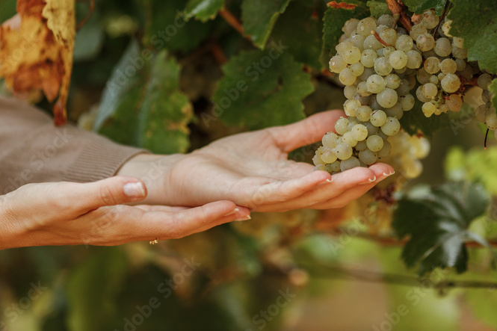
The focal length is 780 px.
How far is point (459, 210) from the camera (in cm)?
72.4
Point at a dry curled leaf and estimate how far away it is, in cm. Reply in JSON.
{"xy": [41, 39], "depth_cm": 64.1}
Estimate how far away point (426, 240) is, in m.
0.685
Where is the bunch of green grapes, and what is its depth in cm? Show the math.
Pixel: (370, 93)
Opposite edges: (349, 169), (389, 15)
Apparent size = √((389 − 349)² + (169 − 15)²) = 159 px
Real size ≈ 10.4 cm
Distance from the camera = focal length × real size / apparent size = 780 × 10.4 / 159 = 51.0 cm
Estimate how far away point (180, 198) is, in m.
0.591
